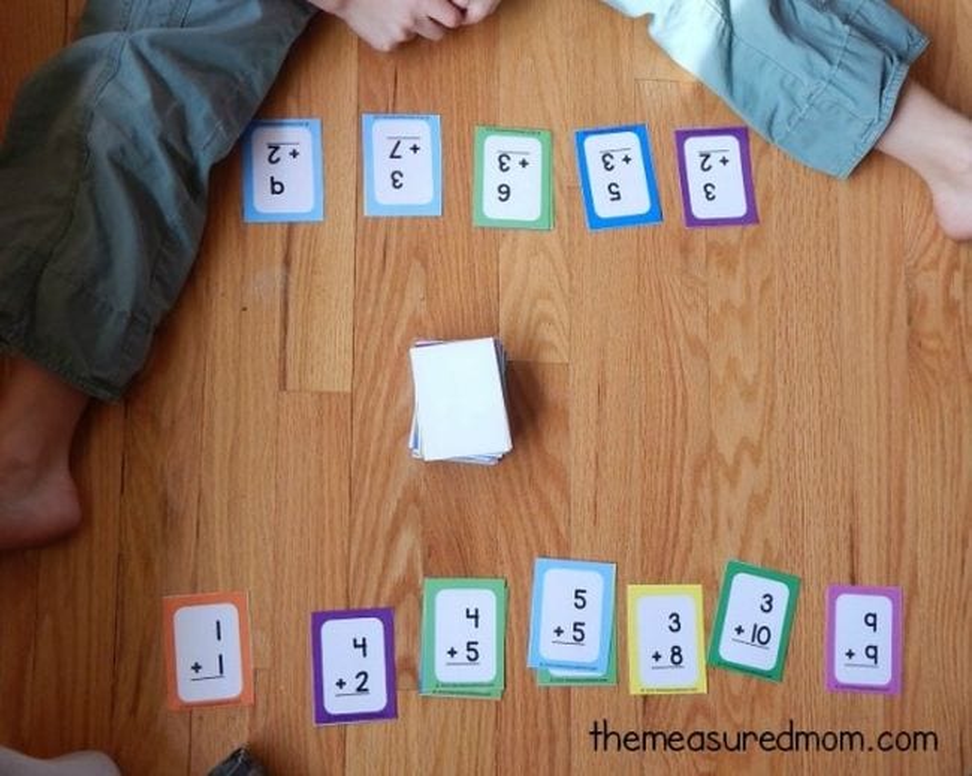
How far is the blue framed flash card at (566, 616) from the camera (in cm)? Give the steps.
Opposite edges: (570, 559), (570, 673)
Actual size ≈ 11.7 cm
Size in the image = 673 - 559 = 114 px
Focal length ≈ 1100 px
Distance from the camera = focal length × actual size / size in the image = 1100 × 11.7 / 114 = 112.9 cm
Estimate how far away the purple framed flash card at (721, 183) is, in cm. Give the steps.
Opposite edges: (710, 128), (722, 226)
Actual size ≈ 10.8 cm
Size in the image = √((722 - 710)² + (226 - 128)²) = 99 px
Distance from the camera = focal length × actual size / size in the image = 1100 × 10.8 / 99 = 120.0 cm
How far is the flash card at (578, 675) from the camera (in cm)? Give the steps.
Opposite edges: (535, 672), (618, 671)
Actual size ≈ 8.5 cm
Size in the image = √((618 - 535)² + (672 - 671)²) = 83 px
Distance from the camera = focal length × actual size / size in the image = 1100 × 8.5 / 83 = 112.7 cm
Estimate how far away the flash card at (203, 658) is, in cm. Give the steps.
Opposite edges: (209, 593), (209, 705)
Actual size ≈ 11.2 cm
Size in the image = 705 - 593 = 112 px
Distance from the camera = focal length × actual size / size in the image = 1100 × 11.2 / 112 = 110.0 cm
